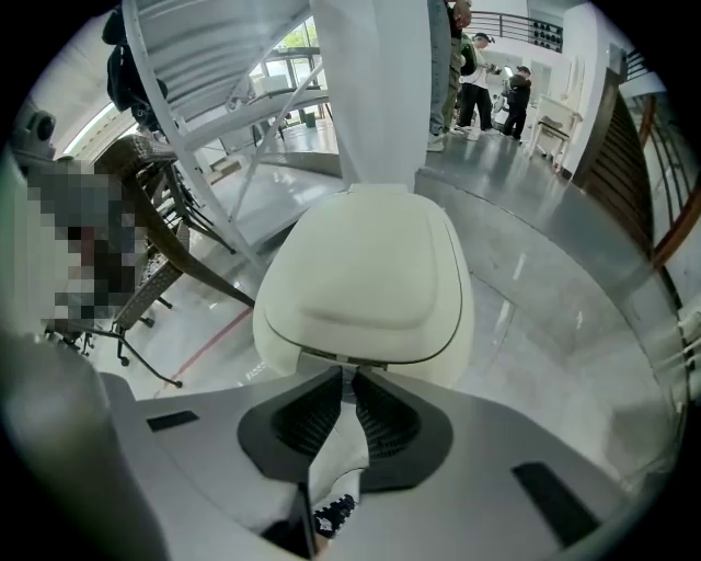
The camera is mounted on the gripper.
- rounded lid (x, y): (367, 263)
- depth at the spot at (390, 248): 153 millimeters
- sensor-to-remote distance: No remote in view
